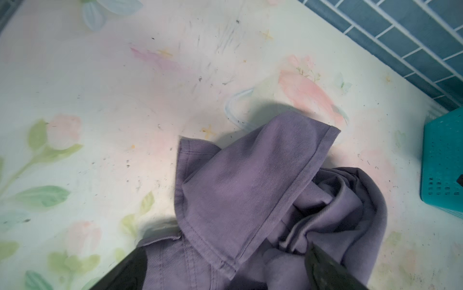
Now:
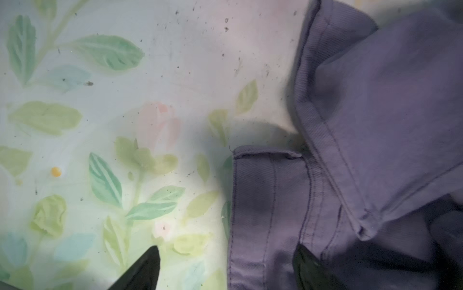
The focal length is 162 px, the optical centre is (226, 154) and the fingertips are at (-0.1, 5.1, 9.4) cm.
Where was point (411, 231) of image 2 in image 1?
[257, 263]
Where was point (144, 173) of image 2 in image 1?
[73, 274]
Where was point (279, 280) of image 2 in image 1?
out of view
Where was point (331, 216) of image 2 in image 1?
[204, 271]
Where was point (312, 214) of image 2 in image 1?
[190, 273]
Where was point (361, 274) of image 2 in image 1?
out of view
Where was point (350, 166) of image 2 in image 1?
[204, 239]
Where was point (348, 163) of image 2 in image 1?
[203, 238]
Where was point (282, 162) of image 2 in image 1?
[167, 245]
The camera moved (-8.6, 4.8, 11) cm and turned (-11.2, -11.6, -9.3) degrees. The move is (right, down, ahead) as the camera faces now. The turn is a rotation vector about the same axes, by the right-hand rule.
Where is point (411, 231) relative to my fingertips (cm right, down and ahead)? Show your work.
In image 1: (257, 263)
Lens distortion: small
Without the rotation = (257, 263) rotated by (11.2, 11.6, 9.3) degrees = (272, 231)
Shift in x = 272 - 411 = -139 px
Pixels from centre = 272 - 226 = 46 px
Depth = (focal length * move right - pixels from centre * move ahead) / shift = (162 * (-8.6) - 46 * 11) / (-139) = (-1393.2 - 506) / (-139) = -1899.2 / (-139) = 13.7 cm
Right of the camera ≈ 15.7 cm
Down from the camera ≈ 6.0 cm
From the fingertips = (right, down, depth) - fingertips = (15.7, 6.0, 13.7) - (-0.1, 5.1, 9.4) = (15.8, 0.9, 4.3) cm
Between the fingers? no
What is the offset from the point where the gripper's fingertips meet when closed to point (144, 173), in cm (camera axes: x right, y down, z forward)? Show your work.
In image 1: (73, 274)
Lens distortion: small, but non-square pixels can throw off triangulation
Estimated depth ≈ 14.4 cm
Right of the camera ≈ -7.3 cm
Down from the camera ≈ 1.5 cm
From the fingertips = (right, down, depth) - fingertips = (-7.3, 1.5, 14.4) - (-0.1, 5.1, 9.4) = (-7.2, -3.6, 5.0) cm
Between the fingers? no
